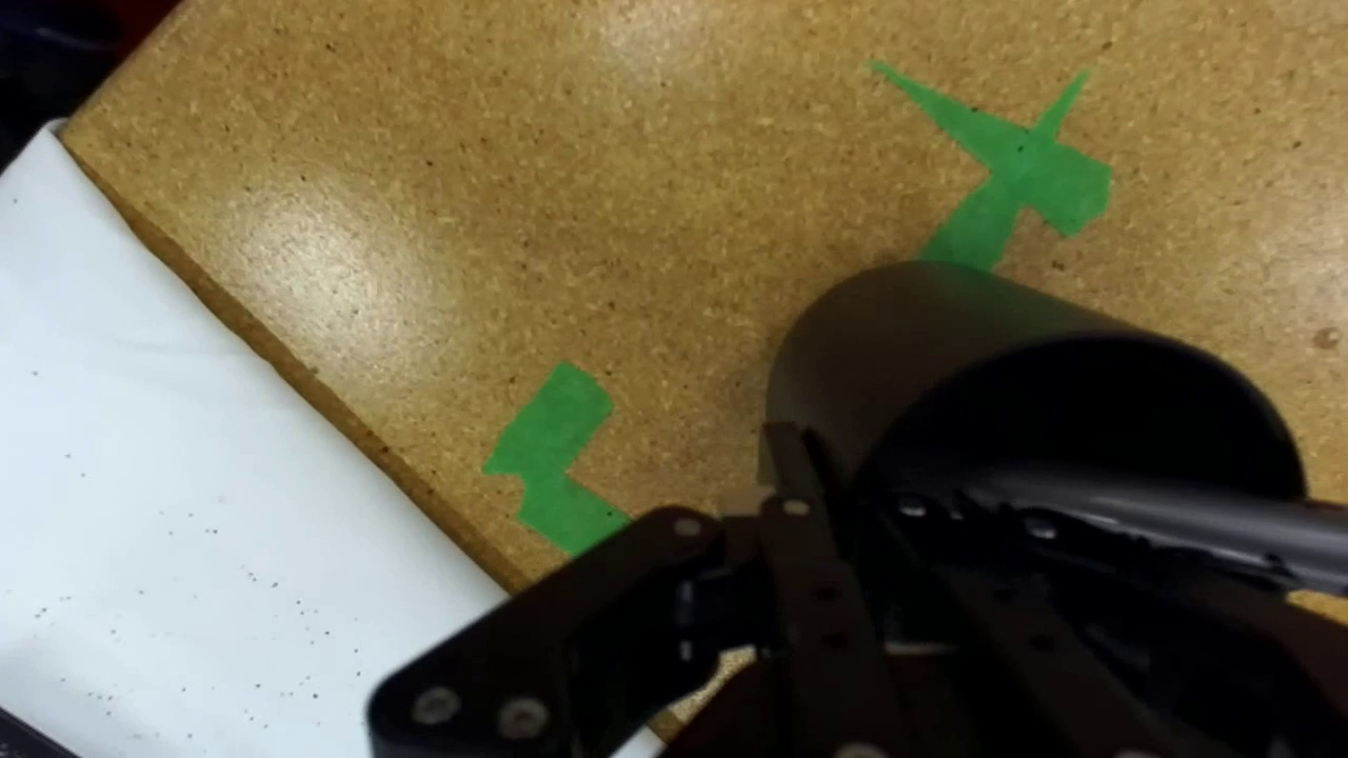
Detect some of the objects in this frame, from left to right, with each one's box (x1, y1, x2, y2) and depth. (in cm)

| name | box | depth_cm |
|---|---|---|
| white paper sheet | [0, 131, 503, 758] | 26.6 |
| green tape | [483, 362, 628, 555] | 25.8 |
| green tape | [871, 61, 1111, 270] | 23.1 |

